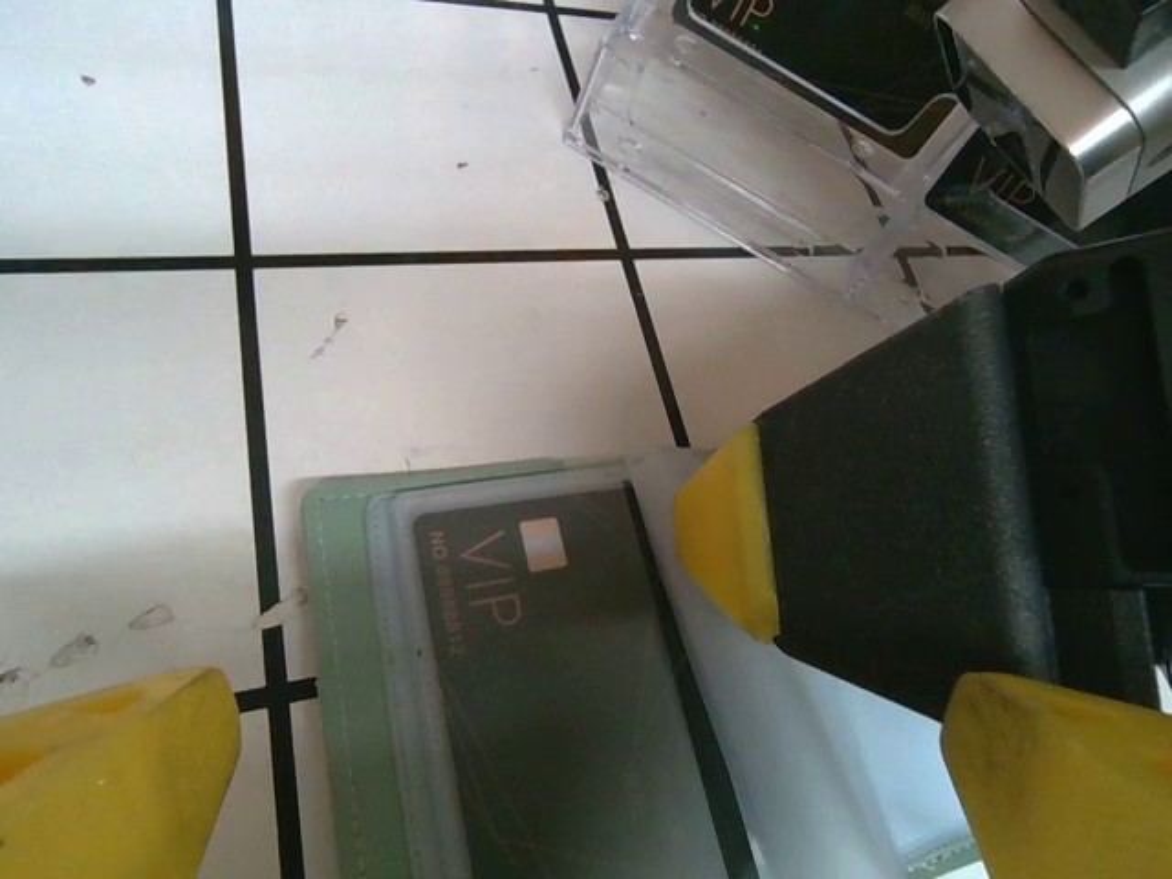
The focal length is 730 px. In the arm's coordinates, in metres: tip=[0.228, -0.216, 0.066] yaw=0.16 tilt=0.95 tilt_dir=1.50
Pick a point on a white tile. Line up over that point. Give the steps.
White tile: pixel (123, 489)
Spot straight below the gripper: (511, 734)
Gap right in the image ≈ -0.079 m
Gap up in the image ≈ 0.044 m
Image right, in the arm's axes = (cos(yaw), sin(yaw)) = (cos(0.16), sin(0.16)) = (0.987, 0.159)
Image up, in the arm's axes = (-sin(yaw), cos(yaw)) = (-0.159, 0.987)
Move = gap right × image right + gap up × image up = -0.079 × (0.987, 0.159) + 0.044 × (-0.159, 0.987) = (-0.085, 0.031) m
Goal = tip + move = (0.228, -0.216) + (-0.085, 0.031) = (0.143, -0.185) m
Distance to move = √((-0.085)² + 0.031²) = 0.090 m
Lined up to begin with (within 0.02 m)? 0.090 ≥ 0.02, so no
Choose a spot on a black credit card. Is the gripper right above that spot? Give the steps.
Black credit card: pixel (592, 777)
Spot straight below the gripper: (511, 734)
Gap right in the image ≈ 0.016 m
Gap up in the image ≈ -0.008 m
Image right, in the arm's axes = (cos(yaw), sin(yaw)) = (cos(0.16), sin(0.16)) = (0.987, 0.159)
Image up, in the arm's axes = (-sin(yaw), cos(yaw)) = (-0.159, 0.987)
Move = gap right × image right + gap up × image up = 0.016 × (0.987, 0.159) + (-0.008) × (-0.159, 0.987) = (0.017, -0.005) m
Goal = tip + move = (0.228, -0.216) + (0.017, -0.005) = (0.245, -0.221) m
Distance to move = √(0.017² + (-0.005)²) = 0.018 m
Lined up (within 0.02 m)? 0.018 < 0.02, so yes
